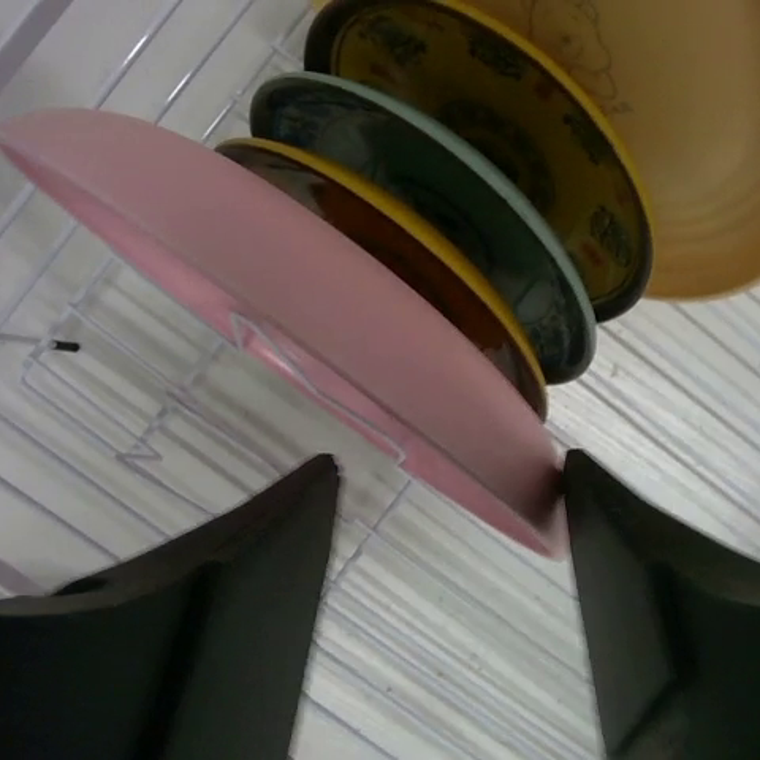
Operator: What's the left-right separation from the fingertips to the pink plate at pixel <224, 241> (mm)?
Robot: 36 millimeters to the left.
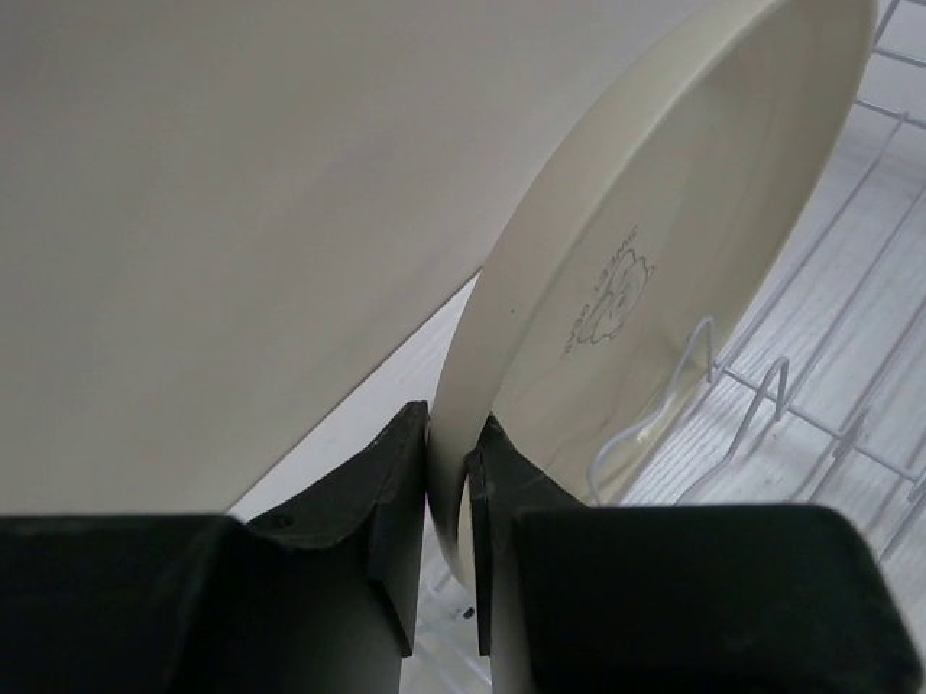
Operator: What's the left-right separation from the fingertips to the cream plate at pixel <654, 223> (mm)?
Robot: 59 millimeters to the right.
